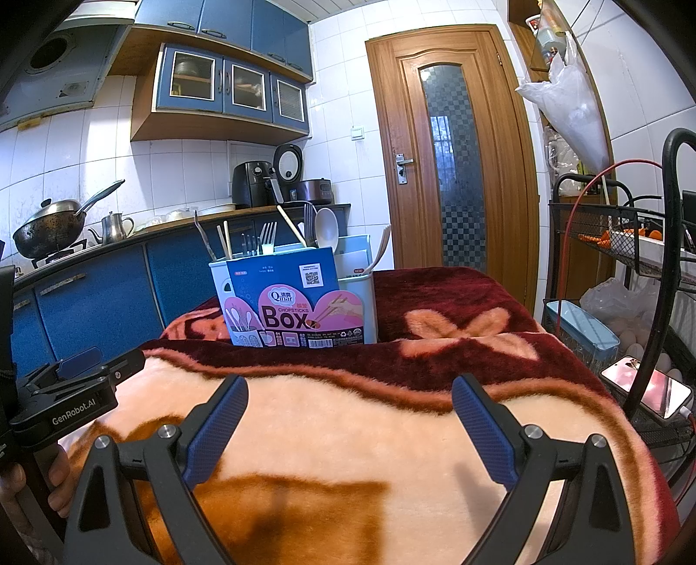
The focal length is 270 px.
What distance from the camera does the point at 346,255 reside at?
31.5cm

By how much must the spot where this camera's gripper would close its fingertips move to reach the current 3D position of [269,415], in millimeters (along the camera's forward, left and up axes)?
(58, 62, -51)

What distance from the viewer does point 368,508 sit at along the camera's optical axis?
10.7cm

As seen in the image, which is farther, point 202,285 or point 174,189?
point 174,189

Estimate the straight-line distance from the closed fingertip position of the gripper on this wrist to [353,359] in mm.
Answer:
127

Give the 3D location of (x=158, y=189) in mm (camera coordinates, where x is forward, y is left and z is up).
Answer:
(979, 935, 555)

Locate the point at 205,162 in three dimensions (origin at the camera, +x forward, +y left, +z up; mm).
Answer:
(1188, 804, 783)

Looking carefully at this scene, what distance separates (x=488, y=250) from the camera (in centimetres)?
130.8

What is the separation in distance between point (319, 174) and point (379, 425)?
5.670ft

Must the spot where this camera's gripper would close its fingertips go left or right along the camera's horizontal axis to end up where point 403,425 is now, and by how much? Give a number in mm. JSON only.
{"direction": "right", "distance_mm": 36}

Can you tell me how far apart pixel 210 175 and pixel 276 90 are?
0.651 m

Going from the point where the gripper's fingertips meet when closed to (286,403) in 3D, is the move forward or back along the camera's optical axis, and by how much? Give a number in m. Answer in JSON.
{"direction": "forward", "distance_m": 0.070}

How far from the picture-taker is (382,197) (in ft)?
4.913

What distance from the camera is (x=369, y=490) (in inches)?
4.66

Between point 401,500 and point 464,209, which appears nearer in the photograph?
point 401,500

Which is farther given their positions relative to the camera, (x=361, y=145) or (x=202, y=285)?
(x=361, y=145)

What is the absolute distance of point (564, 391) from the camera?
0.152 m

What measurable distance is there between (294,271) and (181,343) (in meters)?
0.214

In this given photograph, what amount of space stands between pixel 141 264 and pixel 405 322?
2.395 feet

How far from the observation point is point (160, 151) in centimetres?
93.2

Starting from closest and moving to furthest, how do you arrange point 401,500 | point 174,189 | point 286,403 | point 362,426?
1. point 401,500
2. point 362,426
3. point 286,403
4. point 174,189

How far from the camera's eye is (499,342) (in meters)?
0.241

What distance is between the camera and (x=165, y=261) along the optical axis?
0.664 metres

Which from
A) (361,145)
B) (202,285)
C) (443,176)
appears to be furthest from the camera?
(361,145)

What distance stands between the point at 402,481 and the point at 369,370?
0.393 ft

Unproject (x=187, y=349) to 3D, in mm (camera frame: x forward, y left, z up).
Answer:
(306, 215, -64)

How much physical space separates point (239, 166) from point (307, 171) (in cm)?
57.9
